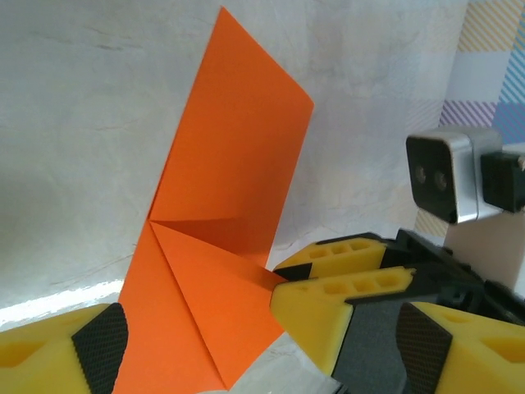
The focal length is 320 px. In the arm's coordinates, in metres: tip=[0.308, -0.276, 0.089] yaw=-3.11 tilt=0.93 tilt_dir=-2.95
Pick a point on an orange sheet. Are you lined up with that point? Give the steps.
Orange sheet: at (199, 285)
Where the gripper would land, going straight down: (124, 252)
Offset right in the picture ≈ 0.029 m
Offset up in the picture ≈ -0.027 m
Picture right, in the arm's axes = (cos(yaw), sin(yaw)) = (cos(-3.11), sin(-3.11)) = (-1.000, -0.032)
Picture up, in the arm's axes = (-sin(yaw), cos(yaw)) = (0.032, -1.000)
Move = offset right · picture right + offset up · picture up = 0.029 · (-1.000, -0.032) + (-0.027) · (0.032, -1.000) = (-0.030, 0.026) m
Goal = tip + move = (0.308, -0.276) + (-0.030, 0.026) = (0.278, -0.250) m
Length of the move = √((-0.030)² + 0.026²) = 0.040 m
Lined up (within 0.02 m)? 0.040 ≥ 0.02, so no
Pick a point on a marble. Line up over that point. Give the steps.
Marble: at (97, 74)
Where the gripper would land, going straight down: (124, 252)
Offset right in the picture ≈ -0.002 m
Offset up in the picture ≈ 0.069 m
Picture right, in the arm's axes = (cos(yaw), sin(yaw)) = (cos(-3.11), sin(-3.11)) = (-1.000, -0.032)
Picture up, in the arm's axes = (-sin(yaw), cos(yaw)) = (0.032, -1.000)
Move = offset right · picture right + offset up · picture up = -0.002 · (-1.000, -0.032) + 0.069 · (0.032, -1.000) = (0.004, -0.069) m
Goal = tip + move = (0.308, -0.276) + (0.004, -0.069) = (0.312, -0.345) m
Length of the move = √(0.004² + (-0.069)²) = 0.069 m
Already lined up (within 0.02 m)? 0.069 ≥ 0.02, so no
